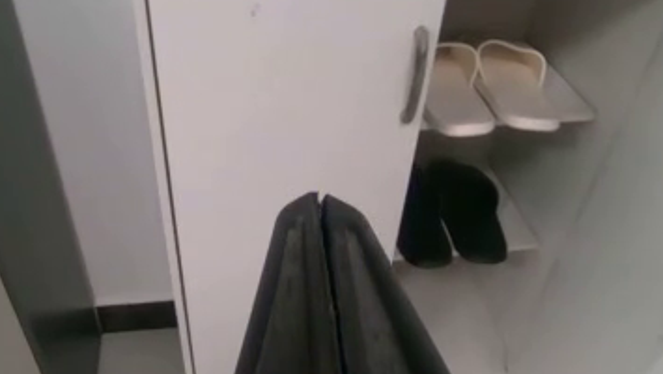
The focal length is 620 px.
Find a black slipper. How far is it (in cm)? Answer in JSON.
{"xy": [469, 197], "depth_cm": 89.1}
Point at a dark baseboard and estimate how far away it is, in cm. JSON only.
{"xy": [120, 316], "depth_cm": 117.2}
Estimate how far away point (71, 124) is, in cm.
88.5
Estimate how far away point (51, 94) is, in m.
0.853
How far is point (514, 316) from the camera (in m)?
0.951
